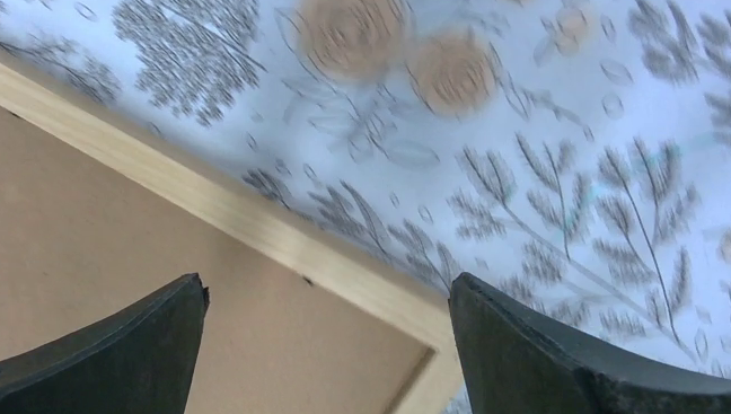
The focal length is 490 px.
What's the depth to point [500, 119]?
Answer:
Roughly 0.182 m
Along the viewing direction, how far away is point [527, 230]?
Answer:
Roughly 0.191 m
Next, the distance between point [130, 128] and point [527, 230].
Answer:
Roughly 0.157 m
how far away is point [631, 111] from point [718, 81]
Answer:
Roughly 0.028 m
